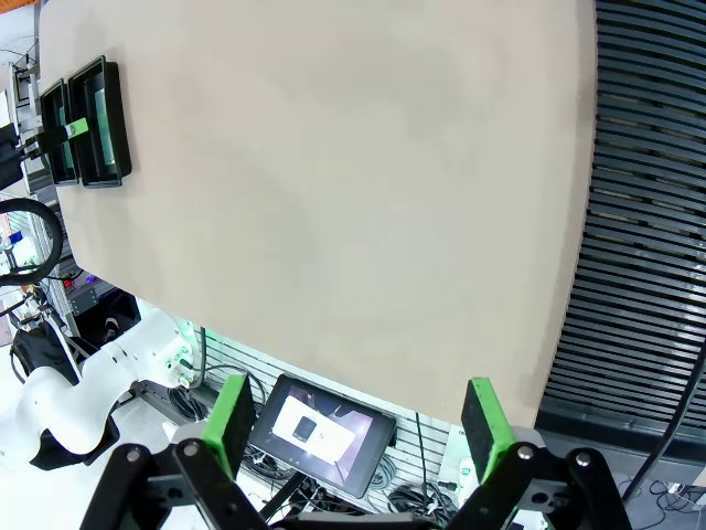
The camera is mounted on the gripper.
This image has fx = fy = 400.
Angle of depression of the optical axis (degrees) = 52
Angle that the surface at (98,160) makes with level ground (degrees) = 21
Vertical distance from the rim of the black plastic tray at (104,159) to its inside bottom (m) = 0.026
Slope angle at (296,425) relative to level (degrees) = 57
